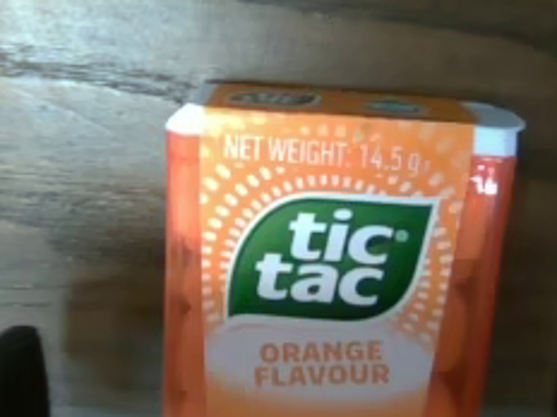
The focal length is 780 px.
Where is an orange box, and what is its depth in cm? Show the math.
Pixel: (337, 185)
Edge pixels: (165, 303), (492, 309)
Apparent size = sqrt((492 - 165)^2 + (309 - 303)^2) = 327 px
True size ≈ 3.7 cm
Depth = focal length * true size / apparent size = 780 * 3.7 / 327 = 8.8 cm
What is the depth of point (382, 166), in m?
0.08
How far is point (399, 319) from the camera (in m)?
0.09
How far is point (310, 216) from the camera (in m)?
0.08
